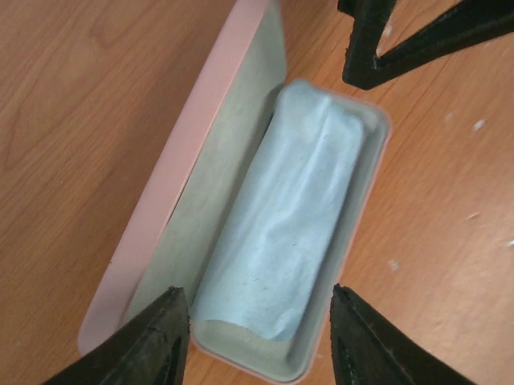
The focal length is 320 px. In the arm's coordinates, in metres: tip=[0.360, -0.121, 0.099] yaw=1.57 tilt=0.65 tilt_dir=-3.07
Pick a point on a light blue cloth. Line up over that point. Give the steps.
Light blue cloth: at (259, 278)
Where the gripper would land: (267, 287)
Offset right in the image ≈ -0.004 m
Offset up in the image ≈ 0.005 m
Image right, in the arm's axes = (cos(yaw), sin(yaw)) = (cos(1.57), sin(1.57)) = (0.001, 1.000)
Image up, in the arm's axes = (-sin(yaw), cos(yaw)) = (-1.000, 0.001)
Move = offset right × image right + offset up × image up = -0.004 × (0.001, 1.000) + 0.005 × (-1.000, 0.001) = (-0.005, -0.004) m
New position = tip + move = (0.360, -0.121) + (-0.005, -0.004) = (0.355, -0.125) m
Distance to move = √((-0.005)² + (-0.004)²) = 0.006 m
Lined up before moving (within 0.02 m)? 0.006 < 0.02, so yes
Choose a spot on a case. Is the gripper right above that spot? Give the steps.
Case: at (182, 208)
Where the gripper would land: (267, 287)
Offset right in the image ≈ -0.029 m
Offset up in the image ≈ 0.034 m
Image right, in the arm's axes = (cos(yaw), sin(yaw)) = (cos(1.57), sin(1.57)) = (0.001, 1.000)
Image up, in the arm's axes = (-sin(yaw), cos(yaw)) = (-1.000, 0.001)
Move = offset right × image right + offset up × image up = -0.029 × (0.001, 1.000) + 0.034 × (-1.000, 0.001) = (-0.034, -0.029) m
New position = tip + move = (0.360, -0.121) + (-0.034, -0.029) = (0.326, -0.150) m
Distance to move = √((-0.034)² + (-0.029)²) = 0.045 m
Lined up (within 0.02 m)? 0.045 ≥ 0.02, so no
